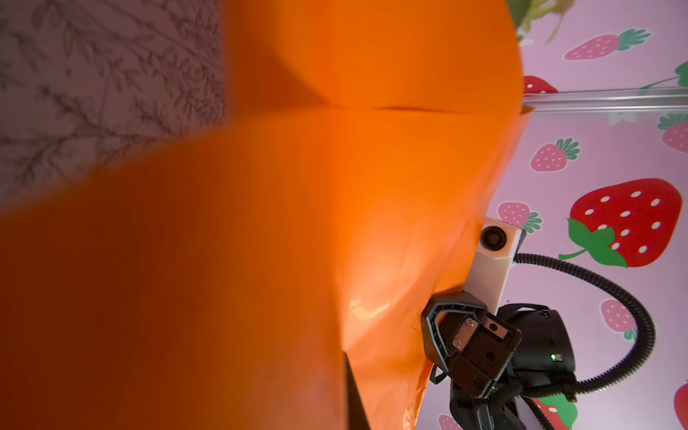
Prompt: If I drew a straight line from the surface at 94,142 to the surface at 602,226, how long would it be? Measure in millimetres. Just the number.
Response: 832

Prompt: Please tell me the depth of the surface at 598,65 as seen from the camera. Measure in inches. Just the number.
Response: 17.9

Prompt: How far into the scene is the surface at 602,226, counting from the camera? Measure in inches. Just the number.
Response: 21.3

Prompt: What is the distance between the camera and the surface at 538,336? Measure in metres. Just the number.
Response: 0.245

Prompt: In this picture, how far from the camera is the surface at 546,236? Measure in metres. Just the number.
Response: 0.584

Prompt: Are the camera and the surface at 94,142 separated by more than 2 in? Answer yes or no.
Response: yes

